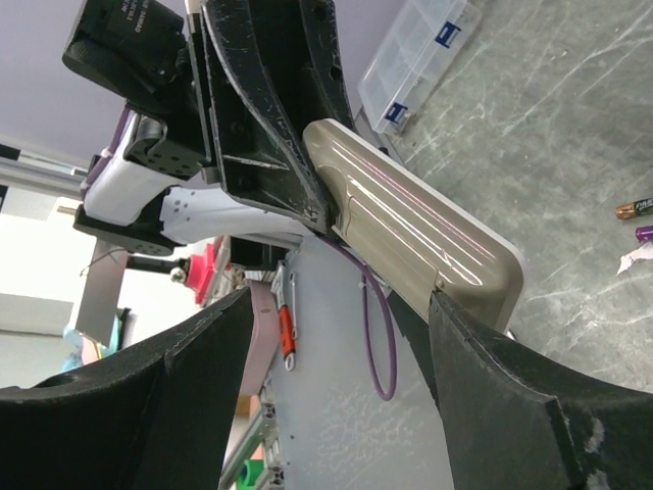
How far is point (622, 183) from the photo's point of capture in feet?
1.060

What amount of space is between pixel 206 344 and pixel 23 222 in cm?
395.5

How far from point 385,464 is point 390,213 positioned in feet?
1.405

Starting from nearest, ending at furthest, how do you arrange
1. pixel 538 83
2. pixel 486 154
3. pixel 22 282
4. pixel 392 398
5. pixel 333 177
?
pixel 333 177 → pixel 538 83 → pixel 486 154 → pixel 392 398 → pixel 22 282

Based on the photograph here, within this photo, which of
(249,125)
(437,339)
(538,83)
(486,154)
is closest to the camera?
(437,339)

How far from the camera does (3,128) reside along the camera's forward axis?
2.483 ft

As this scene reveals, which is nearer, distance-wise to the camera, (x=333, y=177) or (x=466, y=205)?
(x=333, y=177)

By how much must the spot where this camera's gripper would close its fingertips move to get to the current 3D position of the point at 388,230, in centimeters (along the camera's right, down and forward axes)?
(2.0, -2.4, 2.0)

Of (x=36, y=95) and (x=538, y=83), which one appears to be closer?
(x=538, y=83)

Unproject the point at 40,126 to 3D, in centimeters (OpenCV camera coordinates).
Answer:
(-47.3, -19.7, 76.1)

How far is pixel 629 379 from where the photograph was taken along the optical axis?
0.952 ft

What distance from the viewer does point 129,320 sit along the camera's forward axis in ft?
10.110

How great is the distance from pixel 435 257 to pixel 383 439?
428 millimetres

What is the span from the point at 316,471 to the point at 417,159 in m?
0.464

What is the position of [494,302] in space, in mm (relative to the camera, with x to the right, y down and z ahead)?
(54, 18, 138)

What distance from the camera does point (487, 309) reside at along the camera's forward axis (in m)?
0.140

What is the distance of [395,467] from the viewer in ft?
1.596

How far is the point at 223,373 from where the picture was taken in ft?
0.387

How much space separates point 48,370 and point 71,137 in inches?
118.37

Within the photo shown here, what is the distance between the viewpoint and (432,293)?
142 millimetres

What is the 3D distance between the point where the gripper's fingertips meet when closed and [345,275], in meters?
0.541

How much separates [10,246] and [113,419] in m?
3.845

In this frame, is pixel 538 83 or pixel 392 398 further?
pixel 392 398

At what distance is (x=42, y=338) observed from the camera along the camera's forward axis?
3273 mm

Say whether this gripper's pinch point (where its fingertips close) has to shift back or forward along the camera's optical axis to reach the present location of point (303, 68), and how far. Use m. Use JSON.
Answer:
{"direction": "forward", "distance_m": 0.087}

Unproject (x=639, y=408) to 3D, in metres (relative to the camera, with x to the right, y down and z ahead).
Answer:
(0.030, 0.016, 0.040)

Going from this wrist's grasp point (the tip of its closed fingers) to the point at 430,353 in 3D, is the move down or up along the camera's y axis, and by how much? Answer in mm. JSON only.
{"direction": "down", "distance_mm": 100}
